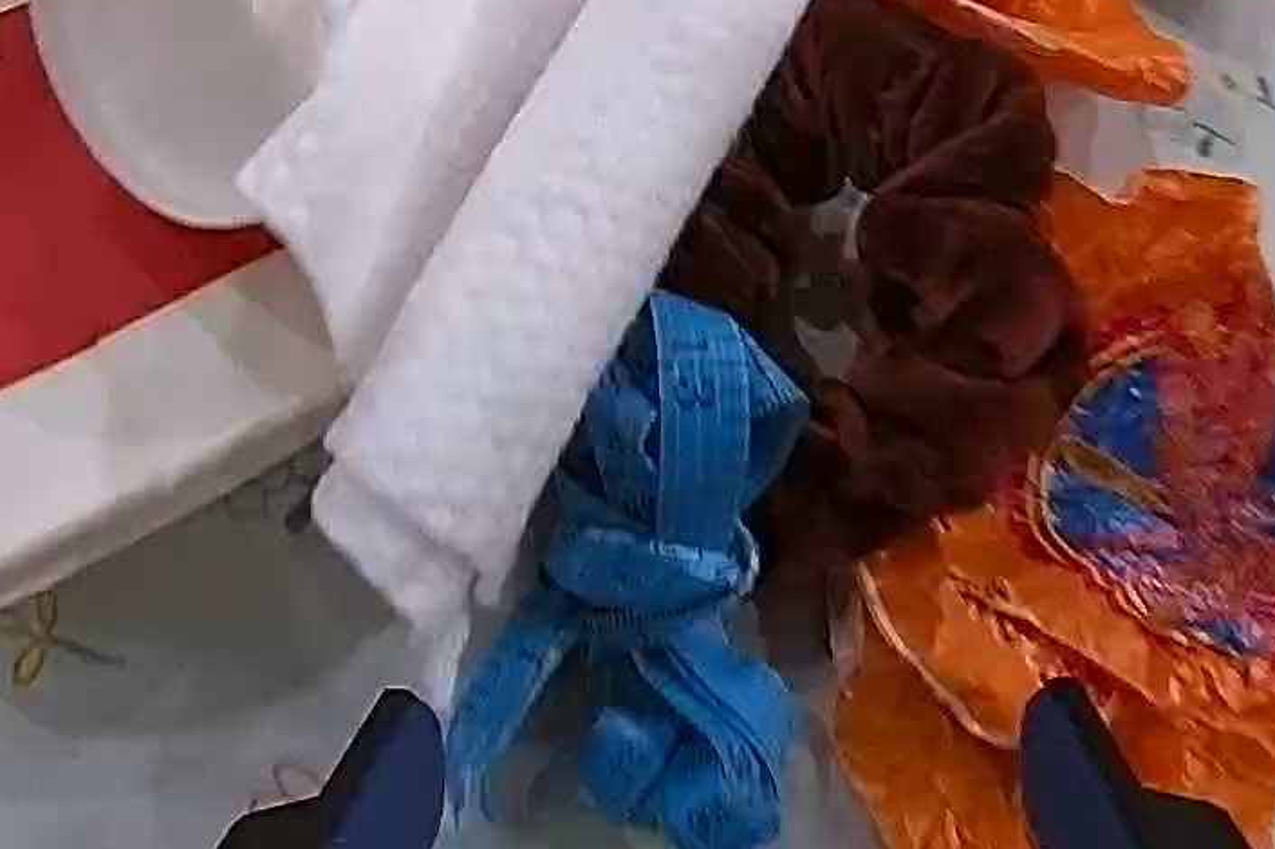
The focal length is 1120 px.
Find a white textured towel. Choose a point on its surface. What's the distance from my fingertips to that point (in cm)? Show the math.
Where the fingertips would meet: pixel (724, 696), depth ≈ 13.1 cm
White textured towel: pixel (544, 174), depth ≈ 11.4 cm
Forward = object depth - fingertip depth = 11.4 - 13.1 = -1.7 cm
Right of the fingertips ≈ -1.9 cm
Down from the fingertips ≈ -5.9 cm
Distance = √(forward² + right² + down²) = √((-1.7)² + (-1.9)² + (-5.9)²) = 6.4 cm
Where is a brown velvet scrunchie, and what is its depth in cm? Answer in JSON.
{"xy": [905, 246], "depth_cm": 14.7}
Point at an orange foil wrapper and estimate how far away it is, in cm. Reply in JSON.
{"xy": [1086, 571], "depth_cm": 16.0}
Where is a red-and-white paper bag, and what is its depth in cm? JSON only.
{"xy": [2, 282], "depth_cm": 11.4}
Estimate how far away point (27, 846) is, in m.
0.123
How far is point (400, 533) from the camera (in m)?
0.106
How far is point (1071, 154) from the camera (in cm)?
21.3
